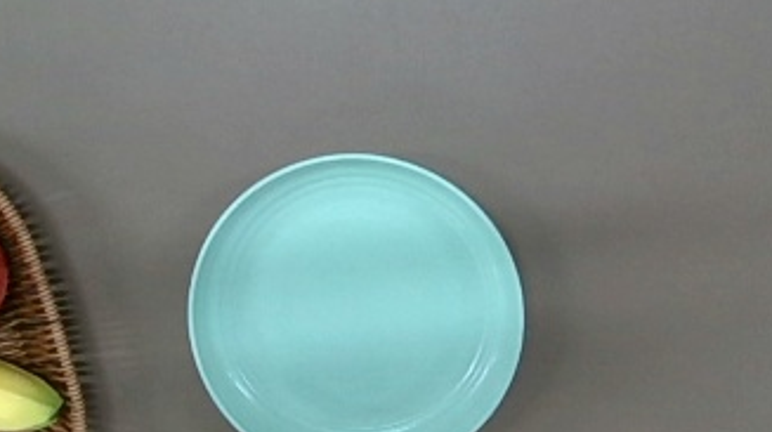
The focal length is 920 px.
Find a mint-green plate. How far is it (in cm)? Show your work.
Position in the image: (352, 298)
Opposite edges: (190, 316), (522, 316)
Size in the image = 522 - 190 = 332 px
True size: about 19.7 cm
Distance = focal length * true size / size in the image = 920 * 19.7 / 332 = 54.6 cm
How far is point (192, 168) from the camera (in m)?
0.55
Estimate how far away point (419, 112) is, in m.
0.55
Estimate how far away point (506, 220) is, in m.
0.56
